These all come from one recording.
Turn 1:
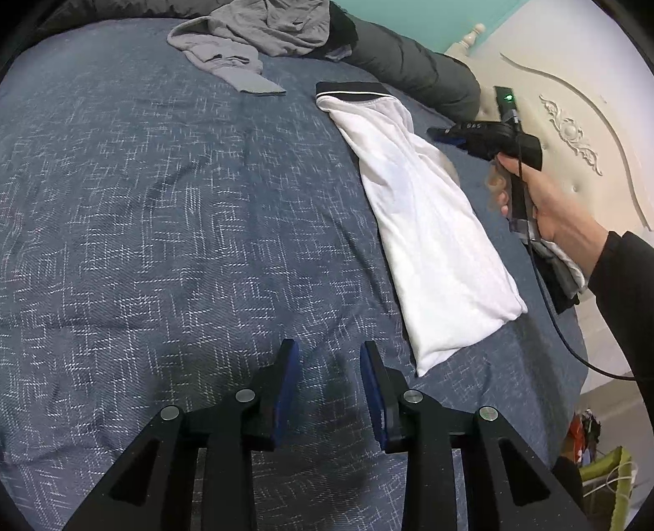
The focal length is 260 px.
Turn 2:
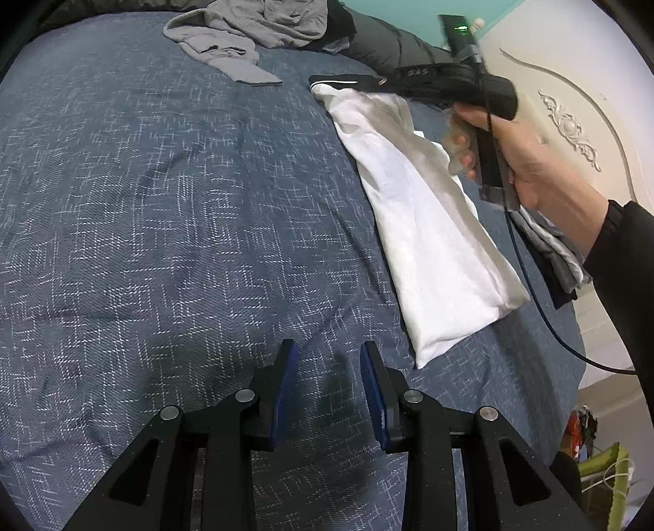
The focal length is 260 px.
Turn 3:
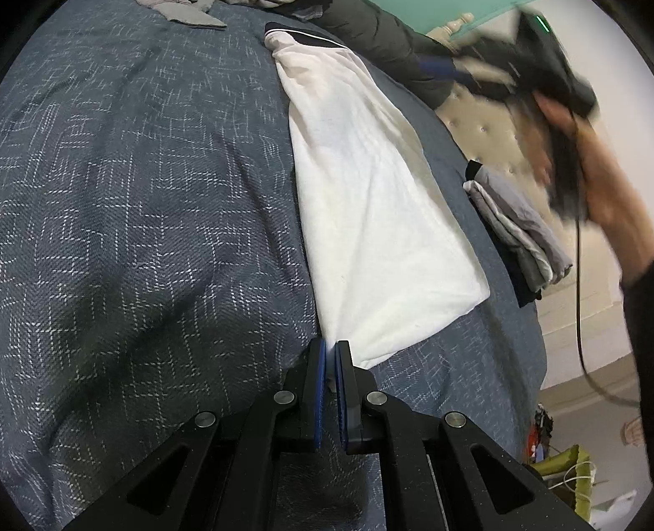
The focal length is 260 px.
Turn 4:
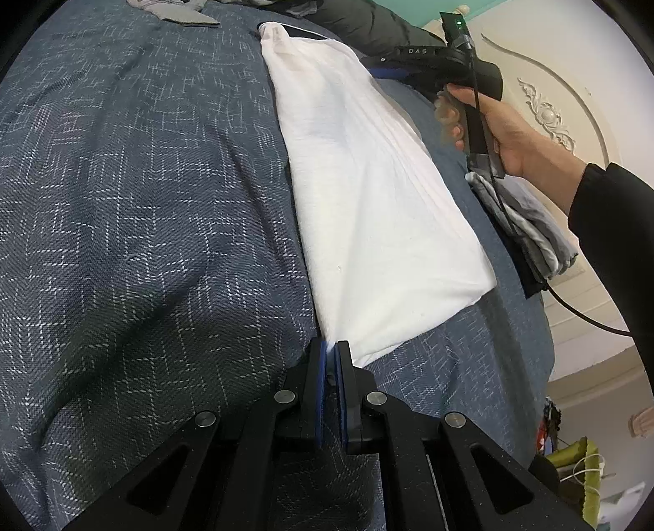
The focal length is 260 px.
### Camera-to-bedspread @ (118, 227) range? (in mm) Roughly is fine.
72 mm

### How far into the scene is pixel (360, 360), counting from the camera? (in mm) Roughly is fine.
125 mm

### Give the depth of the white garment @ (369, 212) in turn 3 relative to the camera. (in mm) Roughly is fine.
163 mm

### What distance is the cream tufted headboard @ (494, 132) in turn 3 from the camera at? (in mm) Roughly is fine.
714 mm

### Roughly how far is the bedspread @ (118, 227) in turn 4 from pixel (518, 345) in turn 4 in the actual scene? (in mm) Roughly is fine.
485 mm

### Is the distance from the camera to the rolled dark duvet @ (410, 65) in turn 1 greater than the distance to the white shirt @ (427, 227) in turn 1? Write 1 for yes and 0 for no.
1

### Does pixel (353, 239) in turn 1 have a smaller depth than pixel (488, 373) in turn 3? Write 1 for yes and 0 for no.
1

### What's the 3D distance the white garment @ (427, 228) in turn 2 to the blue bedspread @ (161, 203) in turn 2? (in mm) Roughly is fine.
226 mm

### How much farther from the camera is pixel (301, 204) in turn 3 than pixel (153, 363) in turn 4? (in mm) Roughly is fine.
66 mm

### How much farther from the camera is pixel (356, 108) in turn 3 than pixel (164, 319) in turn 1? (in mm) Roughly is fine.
93 mm

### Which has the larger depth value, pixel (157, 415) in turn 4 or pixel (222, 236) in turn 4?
pixel (222, 236) in turn 4

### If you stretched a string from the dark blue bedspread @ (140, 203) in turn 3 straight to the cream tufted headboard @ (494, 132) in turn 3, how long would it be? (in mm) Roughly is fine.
1051 mm

